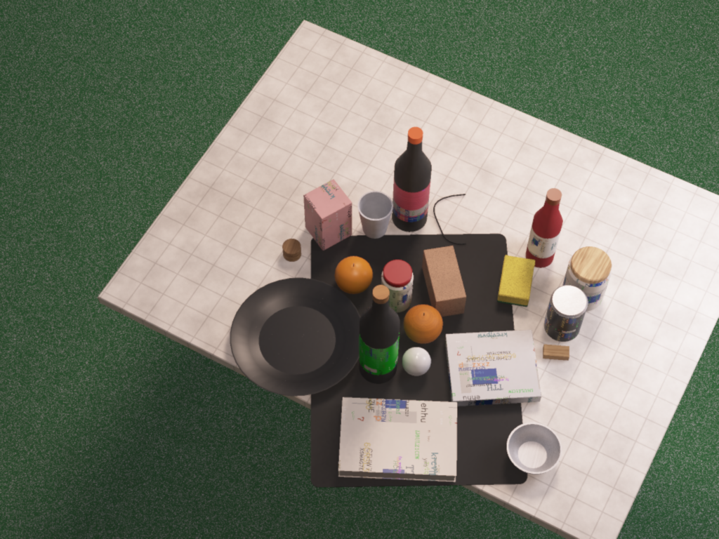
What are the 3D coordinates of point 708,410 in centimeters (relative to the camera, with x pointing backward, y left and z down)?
(-339.3, -90.7, 36.7)

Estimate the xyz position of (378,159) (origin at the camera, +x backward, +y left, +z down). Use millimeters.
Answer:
(-2875, -41, -242)

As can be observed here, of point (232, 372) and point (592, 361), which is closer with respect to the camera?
point (592, 361)

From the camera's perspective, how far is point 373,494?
3.27m

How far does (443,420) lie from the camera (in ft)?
8.27

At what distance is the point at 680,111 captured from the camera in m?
3.89

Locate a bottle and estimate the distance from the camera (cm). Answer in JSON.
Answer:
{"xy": [545, 230], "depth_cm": 261.5}

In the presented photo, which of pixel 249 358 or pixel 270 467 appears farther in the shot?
pixel 270 467

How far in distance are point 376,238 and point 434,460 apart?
1.728ft

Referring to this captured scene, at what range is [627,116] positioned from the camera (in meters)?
3.88

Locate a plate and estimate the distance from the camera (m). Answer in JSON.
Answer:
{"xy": [295, 336], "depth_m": 2.643}

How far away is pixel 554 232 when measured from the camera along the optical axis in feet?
8.60

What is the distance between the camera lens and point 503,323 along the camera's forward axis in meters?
2.67

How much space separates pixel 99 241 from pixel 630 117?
5.216 ft

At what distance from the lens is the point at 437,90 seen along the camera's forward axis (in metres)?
2.97

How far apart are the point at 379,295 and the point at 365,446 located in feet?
1.06

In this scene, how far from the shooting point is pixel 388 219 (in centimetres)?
271.5

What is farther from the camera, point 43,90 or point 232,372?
point 43,90

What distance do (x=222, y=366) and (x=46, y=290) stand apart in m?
0.54
